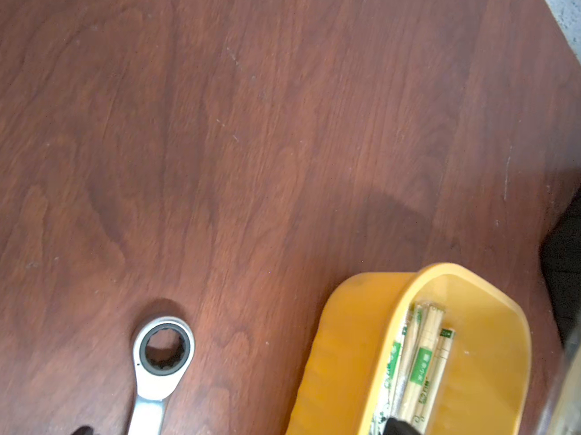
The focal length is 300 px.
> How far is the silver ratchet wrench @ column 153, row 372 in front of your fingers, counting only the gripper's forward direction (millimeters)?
Around 48 mm to go.
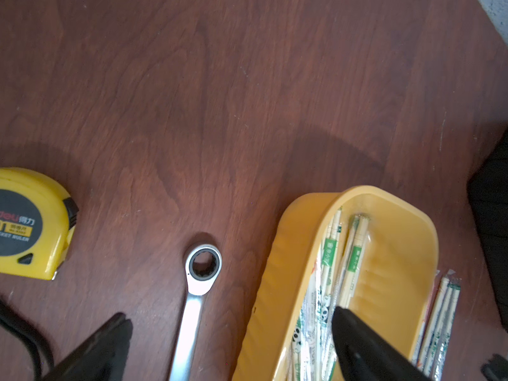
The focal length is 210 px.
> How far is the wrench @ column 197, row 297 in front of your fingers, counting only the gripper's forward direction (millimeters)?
Around 62 mm to go.
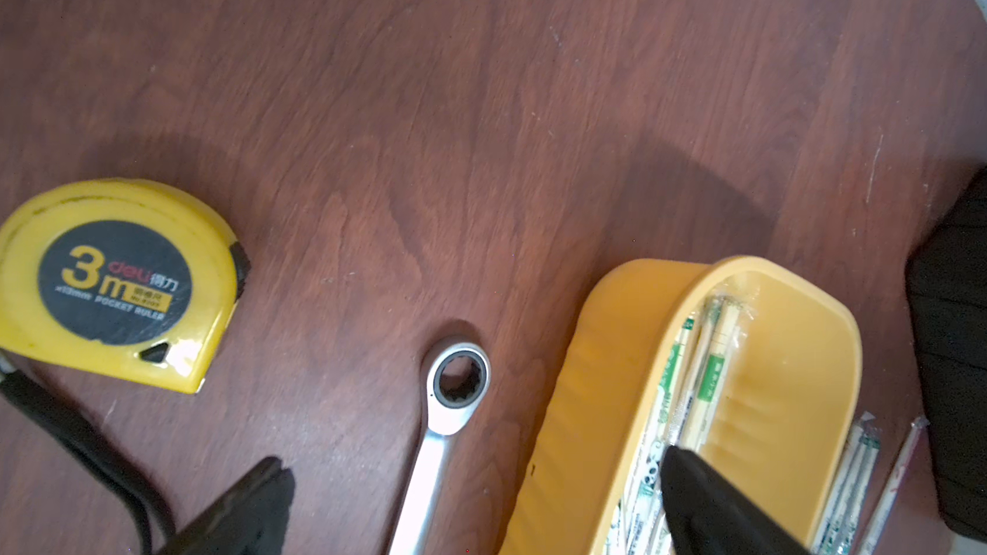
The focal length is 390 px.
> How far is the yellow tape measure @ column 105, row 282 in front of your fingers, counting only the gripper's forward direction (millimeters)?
Around 31 mm to go.
